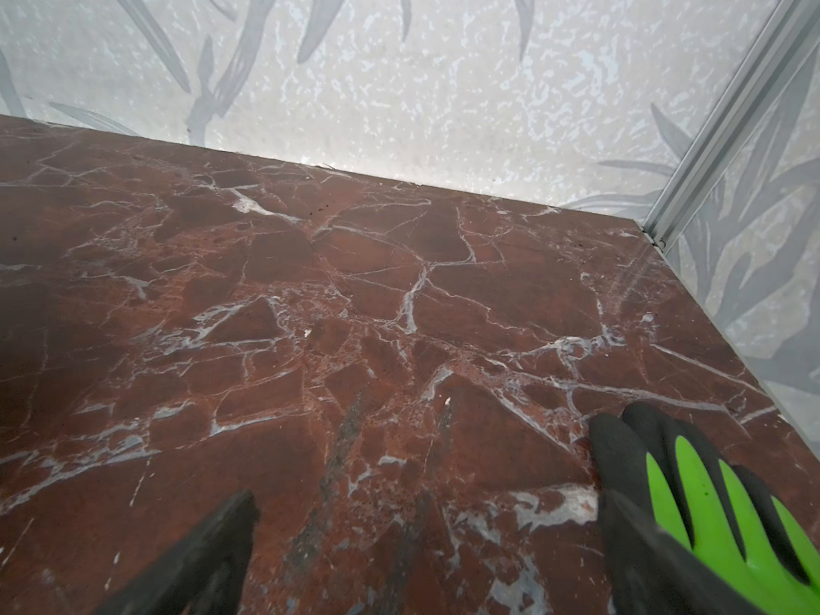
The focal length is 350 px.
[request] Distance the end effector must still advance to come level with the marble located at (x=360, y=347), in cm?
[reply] 13.5
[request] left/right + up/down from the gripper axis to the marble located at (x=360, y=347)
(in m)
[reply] left by 0.038, down by 0.038
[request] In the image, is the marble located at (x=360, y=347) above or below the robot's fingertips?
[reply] above
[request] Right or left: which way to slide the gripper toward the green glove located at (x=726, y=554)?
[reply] right
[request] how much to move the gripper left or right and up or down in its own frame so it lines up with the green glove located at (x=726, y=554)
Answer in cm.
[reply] right by 13.7, down by 7.2
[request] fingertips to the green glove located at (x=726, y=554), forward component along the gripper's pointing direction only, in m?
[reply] 0.028
